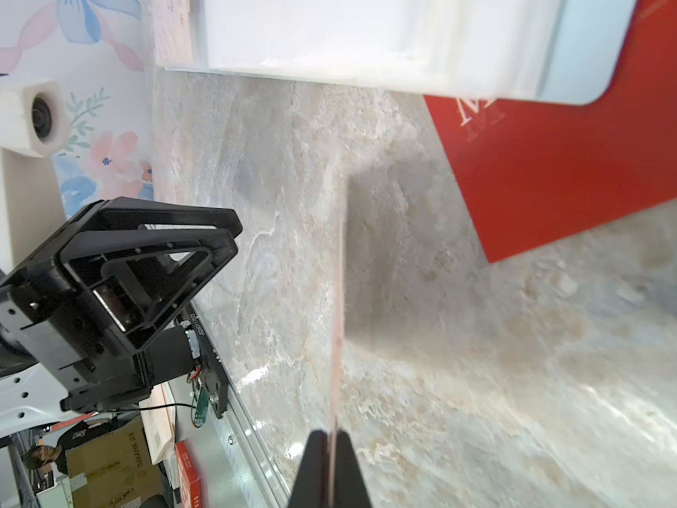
**Question:** From this vantage point, how far off is point (177, 339)? Tell me briefly.
**Answer:** It's roughly 49.0 cm from the lens.

**Question:** Which is farther from the spot the photo was taken from, point (221, 495) or point (318, 221)? Tell me briefly.
**Answer:** My answer is point (221, 495).

**Question:** Checking: how far is point (378, 173) from point (290, 41)? Tell me briefly.
**Answer:** Just about 8.0 cm.

**Question:** Estimate the distance between the camera and point (290, 41). Tell me briefly.
**Answer:** Close to 18.6 cm.

**Question:** Could you estimate how much farther point (378, 173) is from the camera than point (565, 256)? Tell me briefly.
**Answer:** Something like 6.0 cm.

**Question:** Let me know the depth of point (266, 14). Tell me briefly.
**Answer:** Roughly 19.7 cm from the viewpoint.

